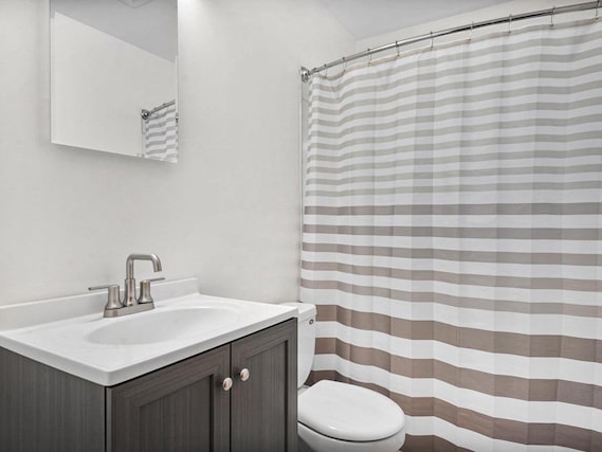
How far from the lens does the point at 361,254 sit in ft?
5.95

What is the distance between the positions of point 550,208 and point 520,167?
0.19 m

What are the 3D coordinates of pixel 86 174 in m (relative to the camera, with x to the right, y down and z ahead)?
(-0.64, -0.16, 1.13)

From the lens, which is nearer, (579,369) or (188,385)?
(188,385)

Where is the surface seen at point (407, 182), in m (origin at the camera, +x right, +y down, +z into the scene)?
(0.49, -0.20, 1.67)

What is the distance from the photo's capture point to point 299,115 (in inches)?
79.9

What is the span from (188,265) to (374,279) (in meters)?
0.86

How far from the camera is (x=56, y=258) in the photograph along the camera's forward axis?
3.52 feet

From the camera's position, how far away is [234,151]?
1.63 metres

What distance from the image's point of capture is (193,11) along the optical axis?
1455 millimetres

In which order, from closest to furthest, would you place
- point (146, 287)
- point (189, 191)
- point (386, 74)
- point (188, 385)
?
1. point (188, 385)
2. point (146, 287)
3. point (189, 191)
4. point (386, 74)

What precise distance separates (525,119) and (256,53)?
1.20 m

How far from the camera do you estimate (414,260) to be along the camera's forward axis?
1.66 m

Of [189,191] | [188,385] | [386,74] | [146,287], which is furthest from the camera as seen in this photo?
[386,74]

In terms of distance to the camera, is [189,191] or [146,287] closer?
[146,287]

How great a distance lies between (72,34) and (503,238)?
5.38 ft

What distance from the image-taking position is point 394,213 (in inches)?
67.3

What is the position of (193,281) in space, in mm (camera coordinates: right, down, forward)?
(-405, 207, 1408)

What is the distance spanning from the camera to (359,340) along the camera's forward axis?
1830 millimetres

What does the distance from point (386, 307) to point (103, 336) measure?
1.19 metres

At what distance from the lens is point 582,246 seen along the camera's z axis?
1349 mm

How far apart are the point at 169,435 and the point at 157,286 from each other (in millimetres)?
575
